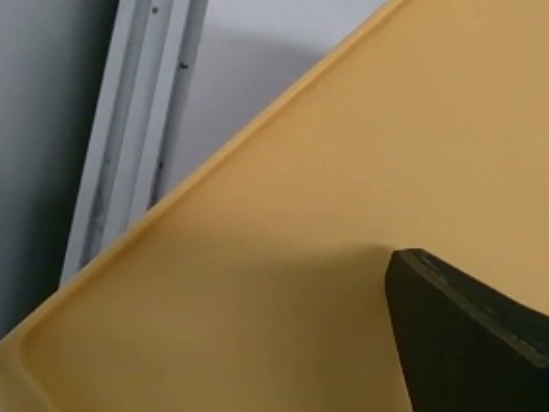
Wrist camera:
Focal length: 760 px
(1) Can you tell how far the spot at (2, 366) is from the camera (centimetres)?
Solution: Roughly 15.7 centimetres.
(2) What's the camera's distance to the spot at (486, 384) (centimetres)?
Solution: 10.6 centimetres, roughly.
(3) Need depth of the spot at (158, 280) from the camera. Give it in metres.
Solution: The depth is 0.159 metres.
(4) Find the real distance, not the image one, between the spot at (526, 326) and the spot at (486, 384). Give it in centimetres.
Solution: Close to 1.0 centimetres.
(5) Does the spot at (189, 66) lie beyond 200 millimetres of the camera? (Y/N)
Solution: Y
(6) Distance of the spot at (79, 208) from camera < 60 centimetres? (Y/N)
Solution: Y
